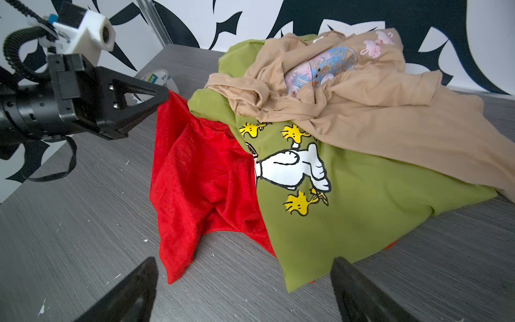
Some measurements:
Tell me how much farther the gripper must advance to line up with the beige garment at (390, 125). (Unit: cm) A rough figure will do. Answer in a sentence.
Moving straight along its axis, the tool tip reaches the level of the beige garment at (390, 125) after 17 centimeters.
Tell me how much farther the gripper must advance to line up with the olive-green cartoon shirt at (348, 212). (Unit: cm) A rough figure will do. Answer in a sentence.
Moving straight along its axis, the tool tip reaches the level of the olive-green cartoon shirt at (348, 212) after 9 centimeters.
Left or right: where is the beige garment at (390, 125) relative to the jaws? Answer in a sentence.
To reach the beige garment at (390, 125), the hand has to go right.
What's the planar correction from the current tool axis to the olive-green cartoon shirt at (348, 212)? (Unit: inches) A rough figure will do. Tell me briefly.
Move 5 inches right and 2 inches down.
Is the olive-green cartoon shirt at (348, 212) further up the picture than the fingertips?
Yes.
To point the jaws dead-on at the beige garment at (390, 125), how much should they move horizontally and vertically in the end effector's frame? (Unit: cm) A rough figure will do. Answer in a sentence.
It's 19 centimeters right and 2 centimeters up in the gripper's frame.
